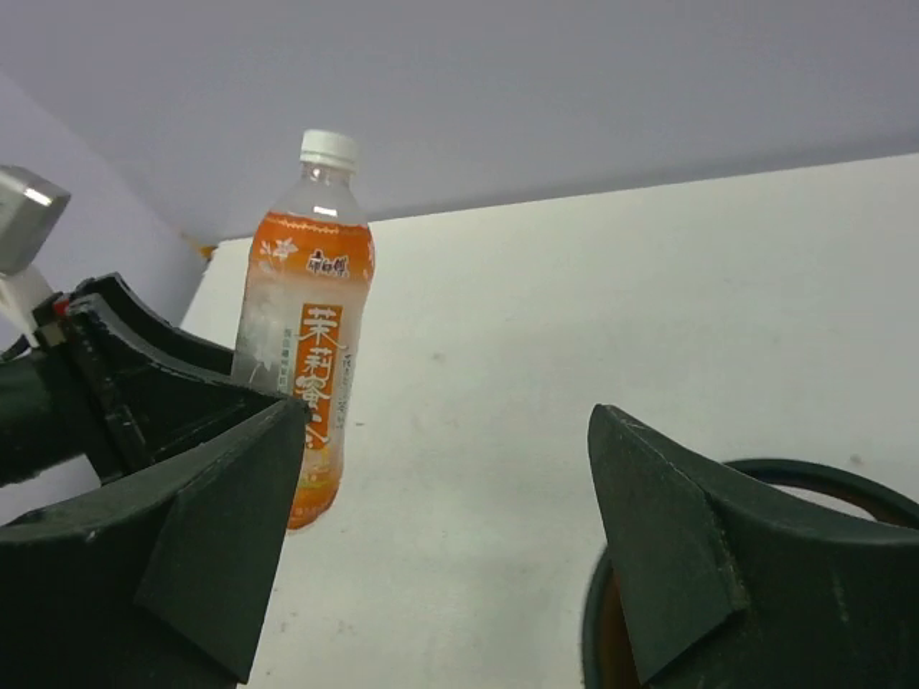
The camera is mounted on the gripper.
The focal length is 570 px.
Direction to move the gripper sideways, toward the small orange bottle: left.
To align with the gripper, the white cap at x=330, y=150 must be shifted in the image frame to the right.
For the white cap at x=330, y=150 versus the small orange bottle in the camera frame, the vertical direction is up.
